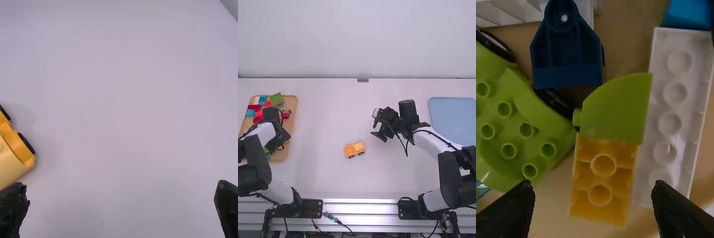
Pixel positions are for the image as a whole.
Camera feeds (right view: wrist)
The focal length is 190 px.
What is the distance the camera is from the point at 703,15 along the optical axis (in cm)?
9.3

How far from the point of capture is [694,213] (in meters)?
0.063

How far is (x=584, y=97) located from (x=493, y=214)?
0.080 m

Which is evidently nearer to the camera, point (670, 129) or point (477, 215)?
point (477, 215)

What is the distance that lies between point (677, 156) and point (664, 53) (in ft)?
0.185

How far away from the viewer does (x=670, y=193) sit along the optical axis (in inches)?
3.04

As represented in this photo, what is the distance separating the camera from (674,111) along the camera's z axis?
4.11 inches

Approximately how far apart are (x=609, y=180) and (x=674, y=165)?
0.128 feet

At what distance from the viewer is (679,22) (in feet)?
0.323

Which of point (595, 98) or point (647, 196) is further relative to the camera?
point (647, 196)

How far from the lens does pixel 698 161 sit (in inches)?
4.63

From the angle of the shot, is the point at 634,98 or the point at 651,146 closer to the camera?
the point at 634,98

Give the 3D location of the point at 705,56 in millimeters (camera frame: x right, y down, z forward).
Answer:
(57, -32, 101)

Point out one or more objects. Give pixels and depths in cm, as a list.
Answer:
- yellow brick (599, 210): 9.8 cm
- beam (671, 124): 10.6 cm
- quarter-round (619, 106): 8.7 cm

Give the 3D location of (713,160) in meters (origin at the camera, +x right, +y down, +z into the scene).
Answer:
(0.071, 0.025, 0.116)

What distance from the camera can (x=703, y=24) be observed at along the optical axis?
0.095 m

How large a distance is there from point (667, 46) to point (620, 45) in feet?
0.092

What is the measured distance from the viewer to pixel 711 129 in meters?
0.115
